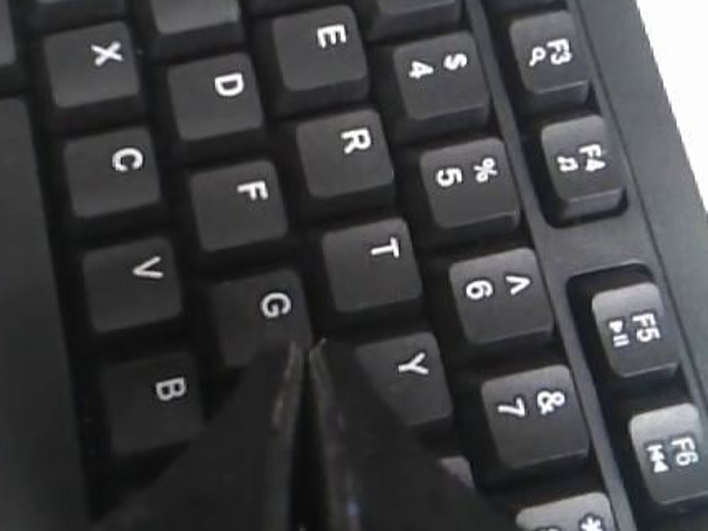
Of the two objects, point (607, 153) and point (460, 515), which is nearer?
point (460, 515)

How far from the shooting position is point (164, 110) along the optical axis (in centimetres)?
13.2

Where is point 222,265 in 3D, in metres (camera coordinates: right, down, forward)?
(-0.021, 0.000, 0.129)

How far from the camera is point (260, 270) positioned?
0.130 m

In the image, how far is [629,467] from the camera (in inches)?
5.08

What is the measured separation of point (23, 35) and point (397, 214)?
0.070 metres

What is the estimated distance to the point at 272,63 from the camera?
0.134 m

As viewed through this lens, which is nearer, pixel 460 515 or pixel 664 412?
pixel 460 515

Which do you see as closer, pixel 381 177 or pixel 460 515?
pixel 460 515

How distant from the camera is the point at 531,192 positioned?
0.137 metres

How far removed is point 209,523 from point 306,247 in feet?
0.219

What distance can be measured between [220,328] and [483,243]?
0.045 metres

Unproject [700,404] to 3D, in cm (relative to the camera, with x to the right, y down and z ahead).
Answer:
(5.3, 2.1, 13.3)

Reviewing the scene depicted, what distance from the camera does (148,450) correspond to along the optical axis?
0.404ft

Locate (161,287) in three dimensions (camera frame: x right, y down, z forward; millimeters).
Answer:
(-30, 3, 127)

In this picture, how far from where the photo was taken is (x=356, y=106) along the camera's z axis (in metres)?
0.135

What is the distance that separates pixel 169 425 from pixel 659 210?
86mm

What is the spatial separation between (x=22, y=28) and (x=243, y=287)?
0.058 meters

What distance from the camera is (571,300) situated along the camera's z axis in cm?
13.4

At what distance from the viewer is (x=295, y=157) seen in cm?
13.2

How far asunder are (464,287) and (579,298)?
1.9 centimetres
